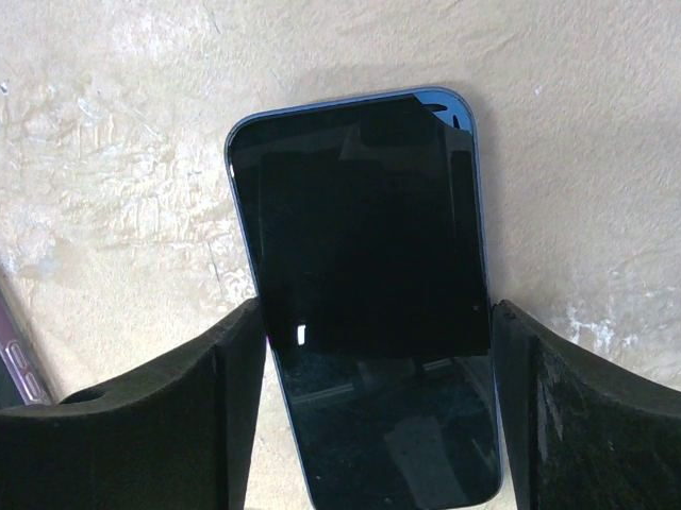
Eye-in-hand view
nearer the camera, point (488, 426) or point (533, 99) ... point (533, 99)
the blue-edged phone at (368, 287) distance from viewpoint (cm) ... 14.2
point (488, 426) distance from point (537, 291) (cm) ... 4.8
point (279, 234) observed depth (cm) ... 14.0
